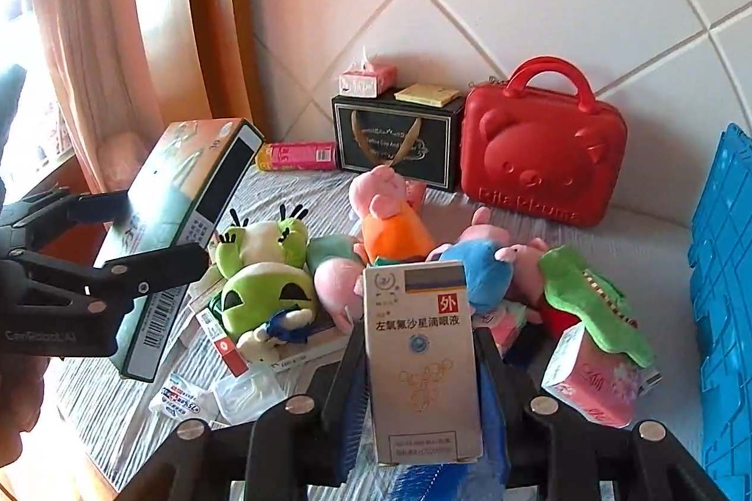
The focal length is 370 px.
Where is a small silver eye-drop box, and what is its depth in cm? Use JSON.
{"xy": [422, 358], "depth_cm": 10.1}
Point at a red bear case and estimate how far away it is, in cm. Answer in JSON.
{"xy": [542, 144], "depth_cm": 57.9}
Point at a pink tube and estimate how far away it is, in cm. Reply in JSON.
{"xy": [300, 155], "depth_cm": 82.2}
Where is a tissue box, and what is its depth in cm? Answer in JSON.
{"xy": [369, 78], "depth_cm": 67.9}
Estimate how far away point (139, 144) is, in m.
1.189
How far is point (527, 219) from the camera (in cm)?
70.5
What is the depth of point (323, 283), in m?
0.461
